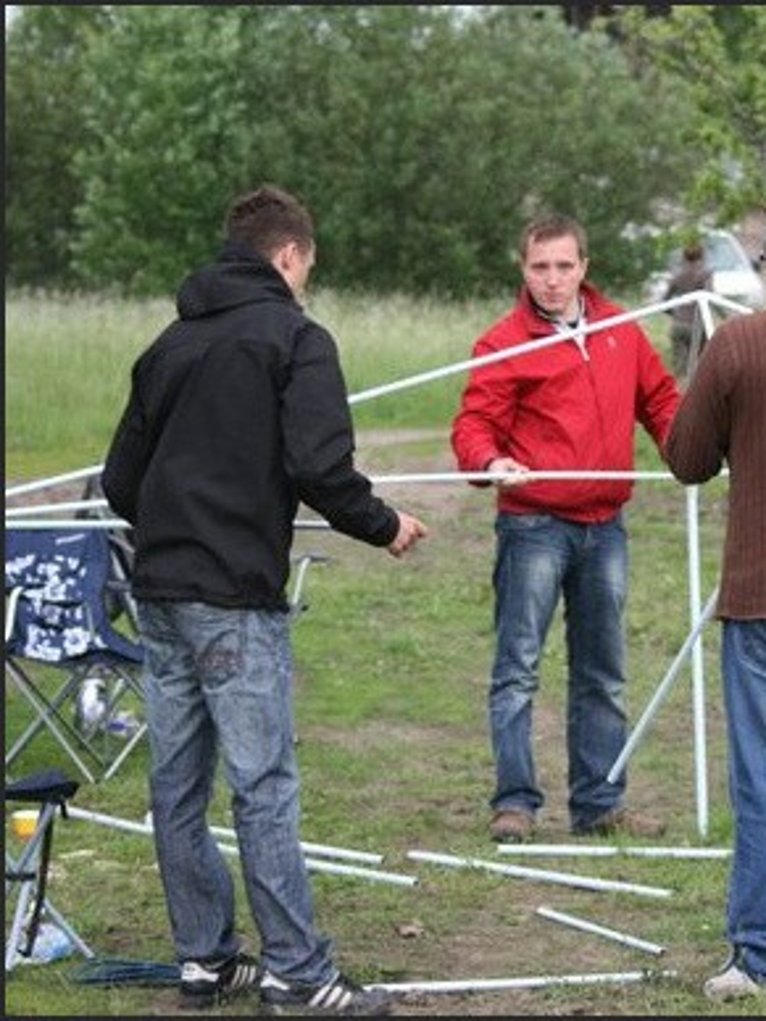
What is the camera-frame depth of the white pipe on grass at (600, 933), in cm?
961.9
